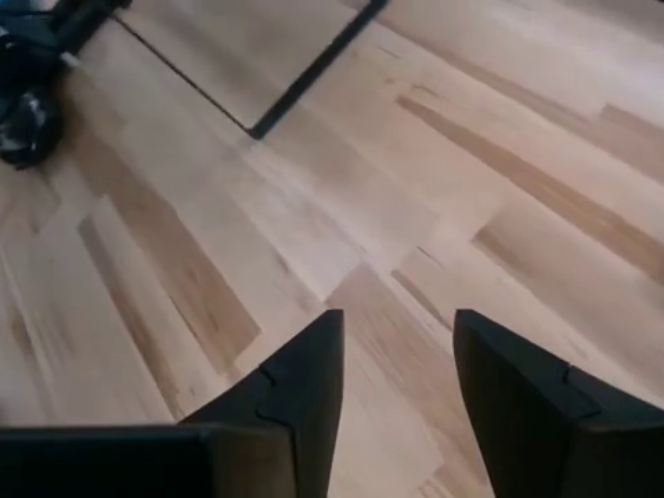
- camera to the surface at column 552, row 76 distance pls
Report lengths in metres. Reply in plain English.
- Looking through the camera, the surface at column 552, row 76 is about 0.272 m away.
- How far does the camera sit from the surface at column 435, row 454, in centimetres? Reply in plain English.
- The distance between the lens and the surface at column 435, row 454 is 23.6 cm.
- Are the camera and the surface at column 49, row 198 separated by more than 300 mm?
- yes
